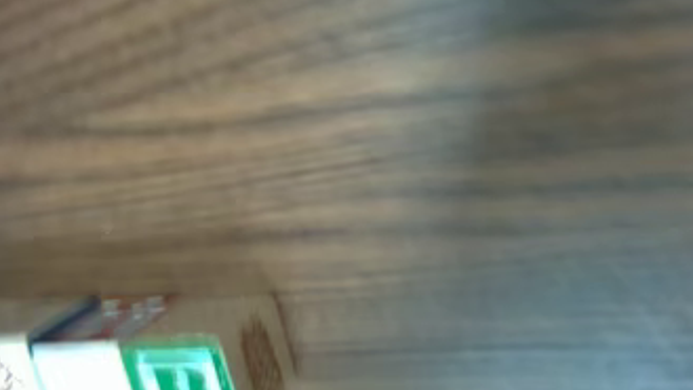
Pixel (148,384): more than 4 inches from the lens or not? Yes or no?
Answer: Yes
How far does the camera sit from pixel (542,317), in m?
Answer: Depth: 0.162 meters.
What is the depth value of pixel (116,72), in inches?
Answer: The depth is 7.2 inches.
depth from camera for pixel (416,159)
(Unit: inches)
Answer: I'd estimate 6.4 inches.
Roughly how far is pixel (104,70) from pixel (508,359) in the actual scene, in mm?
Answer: Close to 130 millimeters.
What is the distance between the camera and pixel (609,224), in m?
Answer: Its depth is about 0.151 meters.
